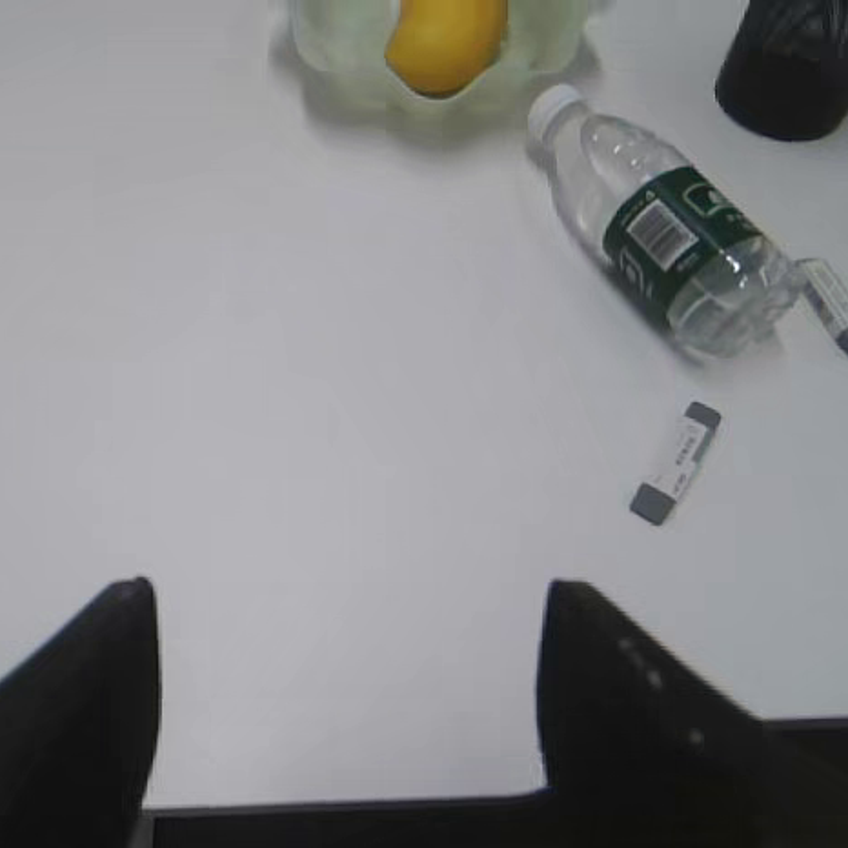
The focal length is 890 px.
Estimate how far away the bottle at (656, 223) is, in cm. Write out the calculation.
Physical span ≈ 17.9 cm
Edges: (535, 101), (765, 332)
Span in pixels = √((765 - 535)² + (332 - 101)²) = 326 px
Distance from the camera = focal length · physical span / span in pixels = 890 · 17.9 / 326 = 48.9 cm
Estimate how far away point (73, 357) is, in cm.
44.8
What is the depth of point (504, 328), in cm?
46.1
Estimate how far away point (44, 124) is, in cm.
54.4
